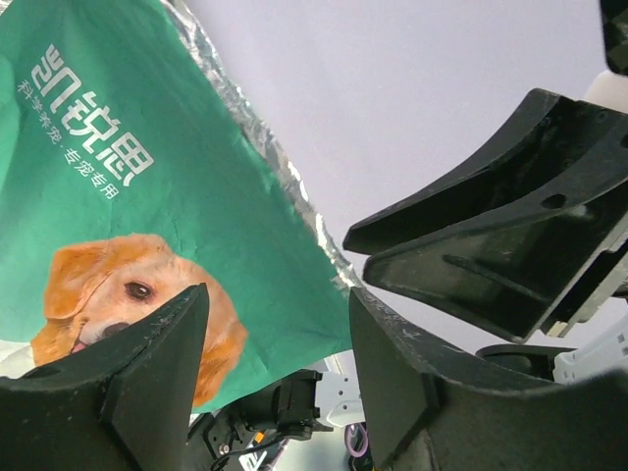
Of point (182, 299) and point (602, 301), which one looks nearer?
point (182, 299)

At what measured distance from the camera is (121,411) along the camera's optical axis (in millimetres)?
69

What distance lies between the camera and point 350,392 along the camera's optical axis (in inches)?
20.92

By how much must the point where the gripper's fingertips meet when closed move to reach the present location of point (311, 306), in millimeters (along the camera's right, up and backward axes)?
(12, -15, -64)

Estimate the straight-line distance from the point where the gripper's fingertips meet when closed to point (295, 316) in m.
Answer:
0.073

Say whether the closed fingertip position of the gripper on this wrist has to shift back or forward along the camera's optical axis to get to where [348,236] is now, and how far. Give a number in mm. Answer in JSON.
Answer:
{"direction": "forward", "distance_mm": 58}

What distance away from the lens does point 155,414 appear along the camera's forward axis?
0.088 m

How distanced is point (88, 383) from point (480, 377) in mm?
62

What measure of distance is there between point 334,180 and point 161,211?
2.087 feet

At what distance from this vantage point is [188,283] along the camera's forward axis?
20.7 cm

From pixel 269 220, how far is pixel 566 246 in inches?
4.89

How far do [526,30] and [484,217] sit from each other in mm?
582

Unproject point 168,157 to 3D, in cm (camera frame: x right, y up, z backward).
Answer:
(-6.4, 3.4, -17.9)

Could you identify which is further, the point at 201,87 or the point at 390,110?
the point at 390,110

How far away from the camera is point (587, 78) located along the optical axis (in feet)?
2.031

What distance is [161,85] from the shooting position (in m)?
0.161

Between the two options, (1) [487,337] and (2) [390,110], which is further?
(1) [487,337]

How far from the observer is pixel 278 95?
31.34 inches

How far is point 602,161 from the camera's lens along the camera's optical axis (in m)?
0.167

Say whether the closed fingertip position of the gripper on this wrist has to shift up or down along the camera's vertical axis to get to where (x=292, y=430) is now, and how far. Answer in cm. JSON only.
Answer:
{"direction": "down", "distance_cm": 23.9}

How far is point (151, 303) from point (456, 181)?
0.530 ft

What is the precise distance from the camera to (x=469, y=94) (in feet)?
2.238

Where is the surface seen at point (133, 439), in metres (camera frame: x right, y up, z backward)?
(-0.034, -0.038, -0.075)

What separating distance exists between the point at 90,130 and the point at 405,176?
0.645 meters

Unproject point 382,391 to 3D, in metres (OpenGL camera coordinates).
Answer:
(0.016, -0.037, -0.101)

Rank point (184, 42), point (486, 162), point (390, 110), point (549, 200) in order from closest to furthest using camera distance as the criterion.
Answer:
point (184, 42) → point (549, 200) → point (486, 162) → point (390, 110)

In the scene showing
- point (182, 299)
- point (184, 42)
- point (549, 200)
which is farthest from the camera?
point (549, 200)
